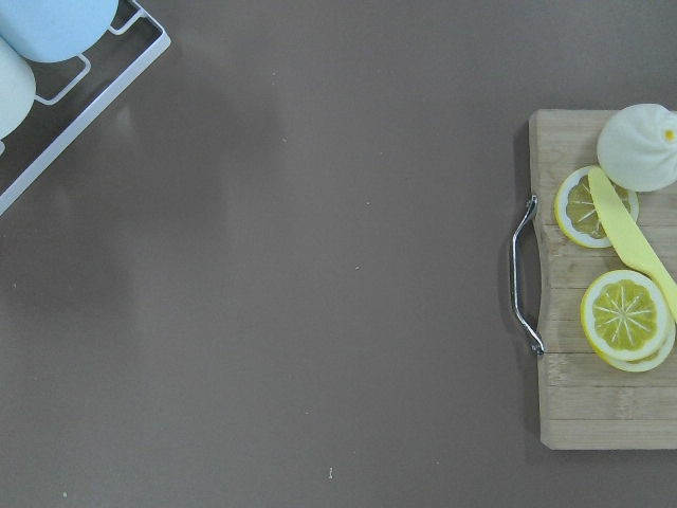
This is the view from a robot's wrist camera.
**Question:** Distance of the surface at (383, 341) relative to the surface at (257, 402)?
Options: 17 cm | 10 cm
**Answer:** 10 cm

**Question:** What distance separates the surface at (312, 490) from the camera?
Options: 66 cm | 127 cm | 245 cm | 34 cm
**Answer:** 34 cm

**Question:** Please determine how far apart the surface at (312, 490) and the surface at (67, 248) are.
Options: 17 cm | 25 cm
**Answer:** 25 cm

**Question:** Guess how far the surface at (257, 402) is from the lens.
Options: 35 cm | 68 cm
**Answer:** 35 cm

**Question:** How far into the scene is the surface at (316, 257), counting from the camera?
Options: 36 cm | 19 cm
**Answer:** 36 cm

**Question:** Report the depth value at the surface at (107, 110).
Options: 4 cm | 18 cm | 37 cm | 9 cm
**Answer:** 37 cm

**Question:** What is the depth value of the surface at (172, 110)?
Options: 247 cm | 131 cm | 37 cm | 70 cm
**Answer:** 37 cm

